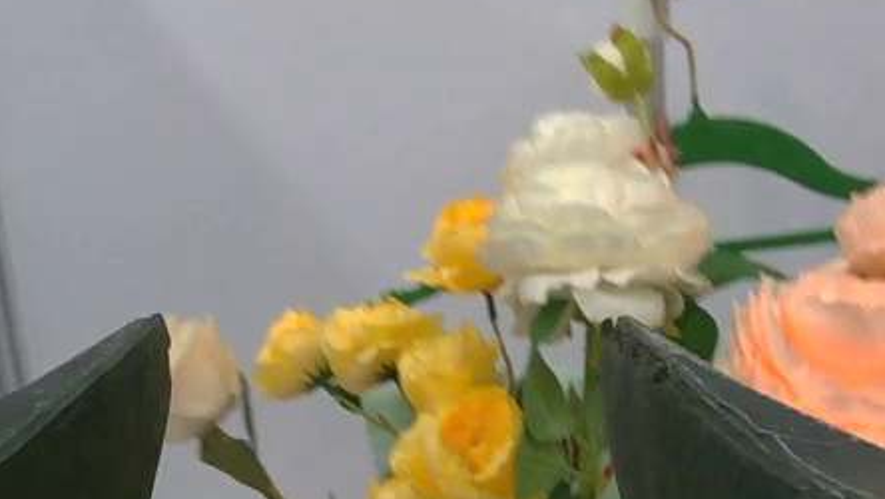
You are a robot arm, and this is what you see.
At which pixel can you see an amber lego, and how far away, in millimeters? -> no amber lego in this image
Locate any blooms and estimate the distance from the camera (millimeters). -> (x=587, y=222), 266 mm
